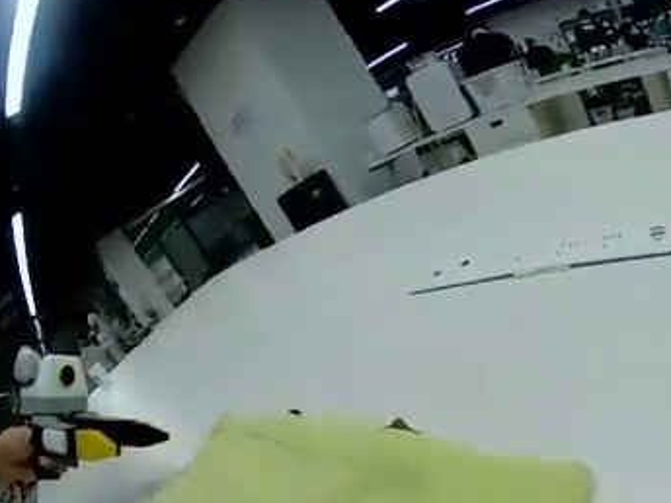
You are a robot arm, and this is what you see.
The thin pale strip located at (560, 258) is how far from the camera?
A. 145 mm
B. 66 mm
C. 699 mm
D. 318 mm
D

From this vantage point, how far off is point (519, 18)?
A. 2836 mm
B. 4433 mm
B

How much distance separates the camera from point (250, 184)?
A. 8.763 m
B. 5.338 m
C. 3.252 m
C

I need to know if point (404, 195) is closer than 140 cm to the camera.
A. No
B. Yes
B

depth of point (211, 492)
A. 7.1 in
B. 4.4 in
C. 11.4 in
C

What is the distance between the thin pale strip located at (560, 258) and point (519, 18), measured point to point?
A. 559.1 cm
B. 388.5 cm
A

